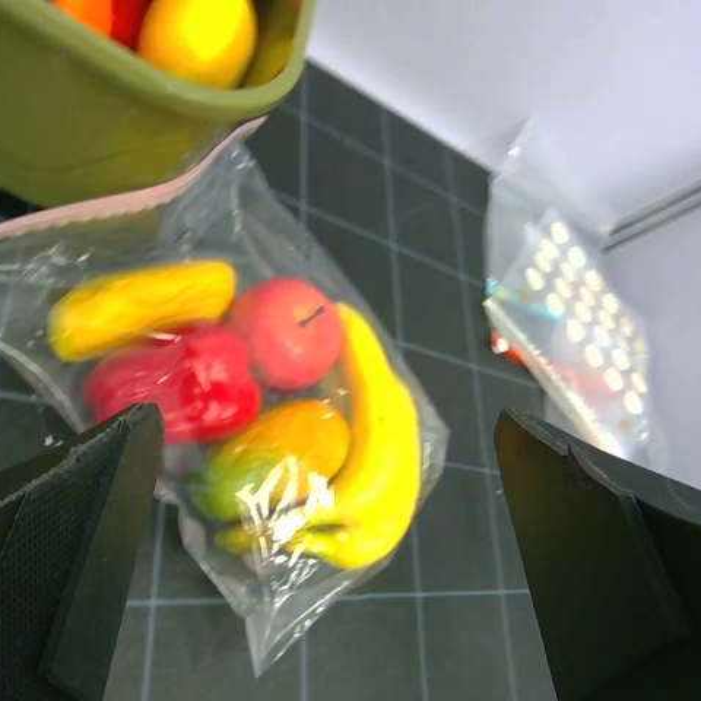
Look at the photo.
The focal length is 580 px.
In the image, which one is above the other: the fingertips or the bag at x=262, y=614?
In the image, the fingertips are above the bag at x=262, y=614.
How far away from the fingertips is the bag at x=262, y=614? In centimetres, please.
21.1 cm in a straight line.
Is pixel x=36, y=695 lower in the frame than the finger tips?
Yes.
